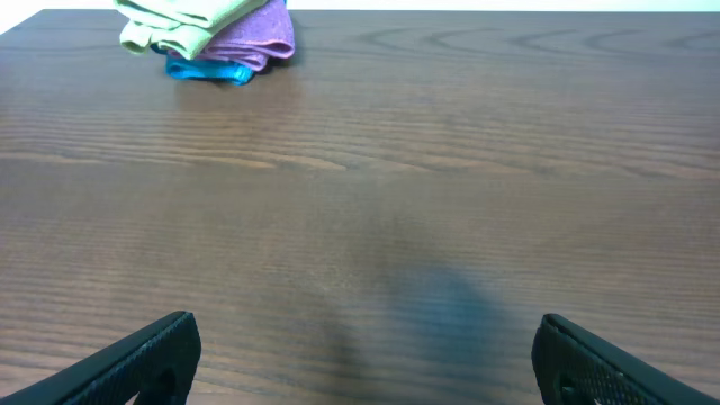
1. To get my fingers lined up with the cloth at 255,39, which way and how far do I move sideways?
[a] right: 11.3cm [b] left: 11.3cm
b
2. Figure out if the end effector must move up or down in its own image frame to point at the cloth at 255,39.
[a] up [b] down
a
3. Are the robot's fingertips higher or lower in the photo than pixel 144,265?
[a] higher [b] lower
b
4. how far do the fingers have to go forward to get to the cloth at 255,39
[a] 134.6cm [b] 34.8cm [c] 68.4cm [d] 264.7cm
b
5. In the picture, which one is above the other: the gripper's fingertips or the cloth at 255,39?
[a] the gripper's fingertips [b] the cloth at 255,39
b
